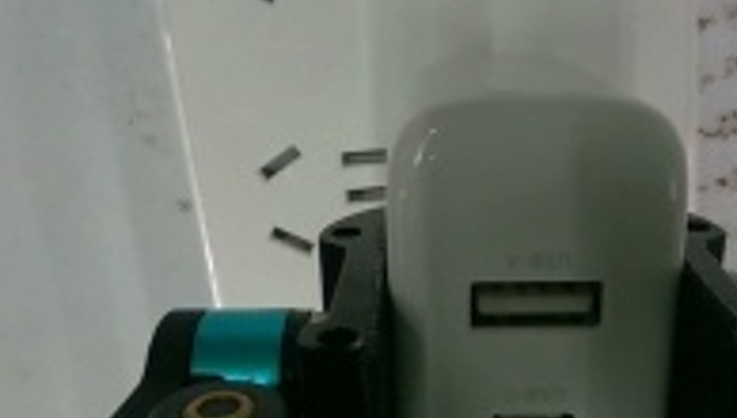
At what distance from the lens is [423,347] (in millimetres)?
94

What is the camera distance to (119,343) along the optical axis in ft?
0.610

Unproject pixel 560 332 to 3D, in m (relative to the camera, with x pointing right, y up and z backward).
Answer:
(0.022, -0.014, -0.092)

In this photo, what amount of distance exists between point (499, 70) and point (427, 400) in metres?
0.058

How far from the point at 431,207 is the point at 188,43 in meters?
0.066

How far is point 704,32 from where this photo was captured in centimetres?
15.8

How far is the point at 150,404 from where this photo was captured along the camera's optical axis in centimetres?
8.6

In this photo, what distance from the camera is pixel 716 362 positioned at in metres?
0.084

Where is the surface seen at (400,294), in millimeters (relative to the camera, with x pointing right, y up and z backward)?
(4, -10, -95)

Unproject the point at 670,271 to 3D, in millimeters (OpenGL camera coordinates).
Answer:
(34, -7, -91)

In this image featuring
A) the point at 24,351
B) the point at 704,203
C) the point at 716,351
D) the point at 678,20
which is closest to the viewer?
the point at 716,351

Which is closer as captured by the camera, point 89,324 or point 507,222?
point 507,222

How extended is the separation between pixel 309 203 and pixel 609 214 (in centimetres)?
6.5

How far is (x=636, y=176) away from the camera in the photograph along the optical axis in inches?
3.51

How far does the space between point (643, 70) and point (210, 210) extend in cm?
7.7

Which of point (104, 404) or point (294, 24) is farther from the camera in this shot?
point (104, 404)

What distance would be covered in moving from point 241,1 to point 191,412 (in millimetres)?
80

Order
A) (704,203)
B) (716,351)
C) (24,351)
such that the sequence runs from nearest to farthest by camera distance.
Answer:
(716,351)
(704,203)
(24,351)

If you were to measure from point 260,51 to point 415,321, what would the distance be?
2.48 inches

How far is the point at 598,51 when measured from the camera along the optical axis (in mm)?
134

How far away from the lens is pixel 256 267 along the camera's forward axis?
0.484 ft

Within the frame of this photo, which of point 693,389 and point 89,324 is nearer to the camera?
point 693,389

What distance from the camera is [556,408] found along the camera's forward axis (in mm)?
94
